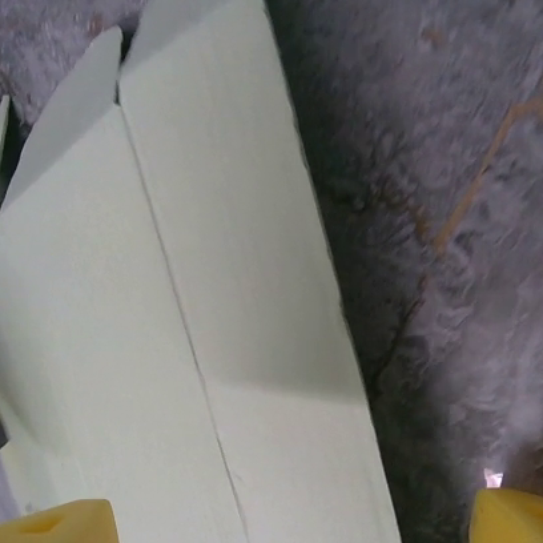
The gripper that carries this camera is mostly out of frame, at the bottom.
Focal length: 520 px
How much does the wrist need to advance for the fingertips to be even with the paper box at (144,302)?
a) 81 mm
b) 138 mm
a
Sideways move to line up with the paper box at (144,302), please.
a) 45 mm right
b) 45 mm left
b
